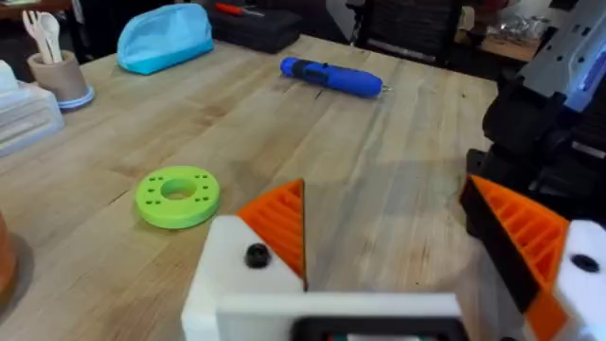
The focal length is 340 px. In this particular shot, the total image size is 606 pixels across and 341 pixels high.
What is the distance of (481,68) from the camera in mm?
1659

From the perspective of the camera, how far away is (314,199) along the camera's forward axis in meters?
0.425

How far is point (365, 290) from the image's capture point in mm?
331

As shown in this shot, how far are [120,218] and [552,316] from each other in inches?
14.72

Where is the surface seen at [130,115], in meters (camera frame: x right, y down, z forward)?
(-0.260, -0.090, 0.527)

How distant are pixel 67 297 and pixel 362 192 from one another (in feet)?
1.073

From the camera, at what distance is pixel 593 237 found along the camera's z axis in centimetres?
12.0

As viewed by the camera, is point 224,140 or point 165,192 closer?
point 165,192

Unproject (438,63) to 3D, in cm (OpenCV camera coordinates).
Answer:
(67.7, -53.7, 168.6)

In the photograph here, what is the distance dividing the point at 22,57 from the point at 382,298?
3125 mm

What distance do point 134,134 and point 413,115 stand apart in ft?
1.557

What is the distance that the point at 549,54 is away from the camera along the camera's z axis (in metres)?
0.359

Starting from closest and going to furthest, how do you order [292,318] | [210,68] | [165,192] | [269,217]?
[292,318], [269,217], [165,192], [210,68]

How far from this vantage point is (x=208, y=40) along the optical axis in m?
0.757

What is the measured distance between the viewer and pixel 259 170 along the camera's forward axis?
1.504 feet

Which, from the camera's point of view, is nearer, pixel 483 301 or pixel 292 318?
pixel 292 318

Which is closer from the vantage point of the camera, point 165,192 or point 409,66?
point 165,192

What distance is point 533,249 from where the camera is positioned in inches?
4.83

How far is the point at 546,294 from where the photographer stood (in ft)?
0.344

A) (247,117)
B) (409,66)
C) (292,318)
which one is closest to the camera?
(292,318)

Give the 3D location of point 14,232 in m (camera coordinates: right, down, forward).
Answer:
(-0.279, 0.057, 0.336)

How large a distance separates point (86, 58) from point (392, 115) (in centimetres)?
266.7

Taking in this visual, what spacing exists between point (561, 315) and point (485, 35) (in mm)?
1955
